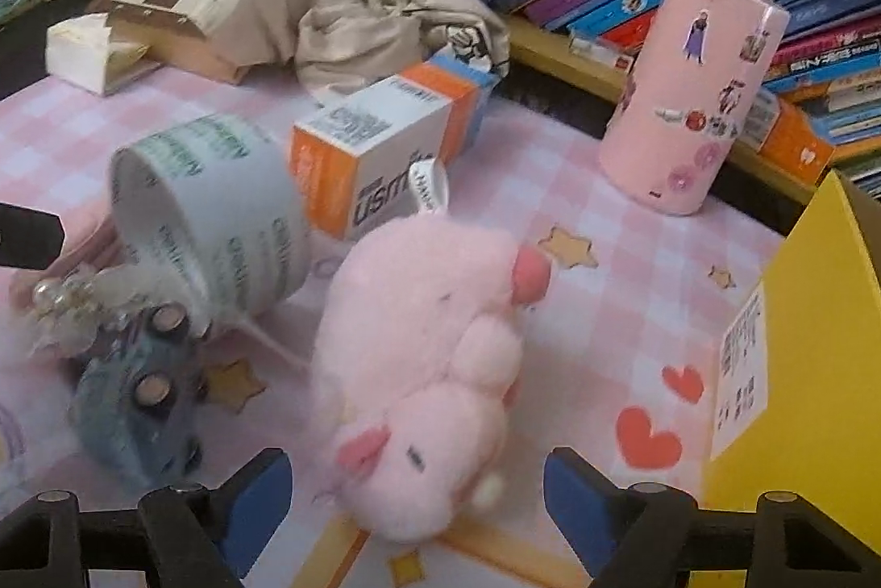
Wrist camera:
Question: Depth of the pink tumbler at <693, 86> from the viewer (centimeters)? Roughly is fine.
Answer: Approx. 33 centimeters

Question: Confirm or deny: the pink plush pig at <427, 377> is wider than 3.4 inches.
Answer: No

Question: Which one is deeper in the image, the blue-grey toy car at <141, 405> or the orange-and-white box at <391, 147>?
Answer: The orange-and-white box

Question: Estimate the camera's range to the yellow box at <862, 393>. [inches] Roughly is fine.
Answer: Approx. 6 inches

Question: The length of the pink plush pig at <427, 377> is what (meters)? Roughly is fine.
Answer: Approx. 0.11 meters

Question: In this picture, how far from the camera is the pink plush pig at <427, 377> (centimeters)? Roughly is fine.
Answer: Approx. 18 centimeters

